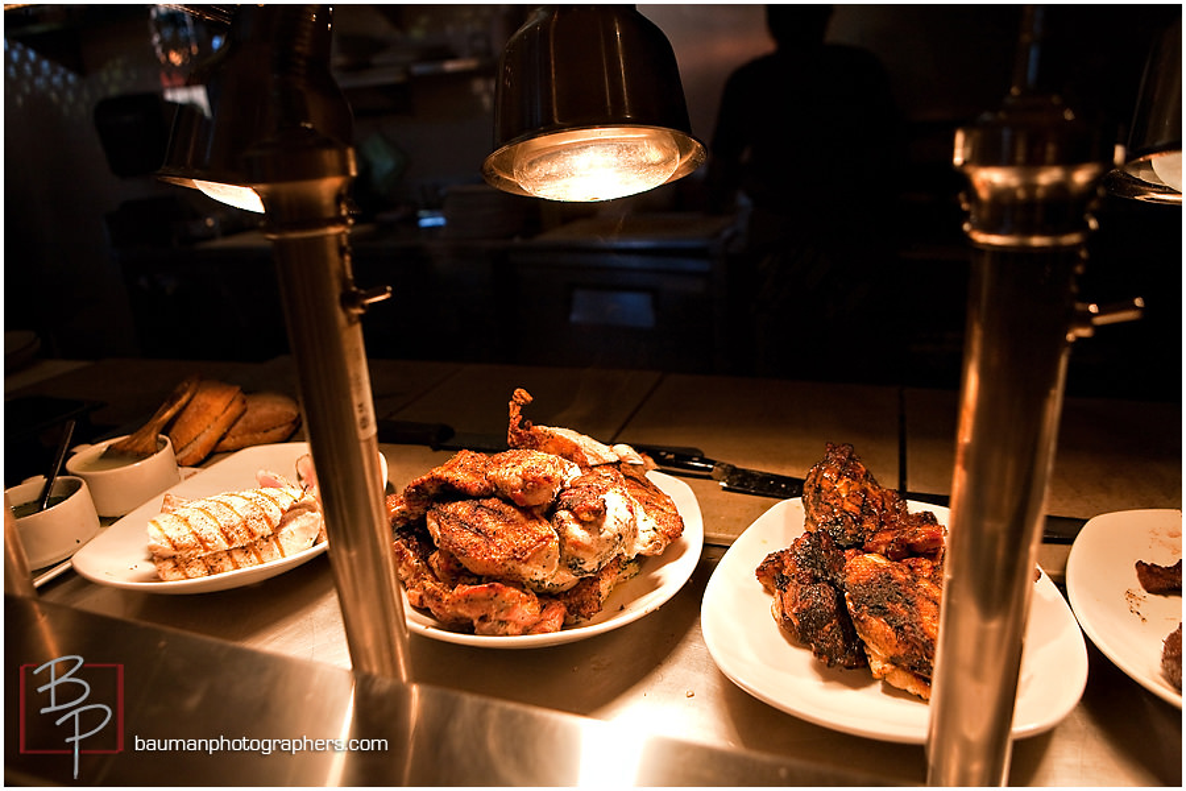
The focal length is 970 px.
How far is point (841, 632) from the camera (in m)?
0.709
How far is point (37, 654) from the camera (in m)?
0.615
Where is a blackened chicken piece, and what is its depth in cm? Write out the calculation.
Pixel: (895, 618)
Edge pixels: (875, 555), (924, 699)
Span in the image = √((924 − 875)² + (699 − 555)²) = 152 px
True span ≈ 10.6 cm
Depth = focal length × true span ÷ span in the image = 970 × 10.6 ÷ 152 = 67.6 cm
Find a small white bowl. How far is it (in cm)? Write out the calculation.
Pixel: (124, 476)
Edge pixels: (70, 473), (179, 473)
Span in the image = 179 − 70 = 109 px
True span ≈ 11.8 cm
Depth = focal length × true span ÷ span in the image = 970 × 11.8 ÷ 109 = 105.0 cm
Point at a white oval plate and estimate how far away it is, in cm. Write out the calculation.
Pixel: (855, 688)
Edge pixels: (700, 620), (1082, 691)
Span in the image = √((1082 − 700)² + (691 − 620)²) = 389 px
True span ≈ 28.0 cm
Depth = focal length × true span ÷ span in the image = 970 × 28.0 ÷ 389 = 69.8 cm
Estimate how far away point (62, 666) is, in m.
0.605
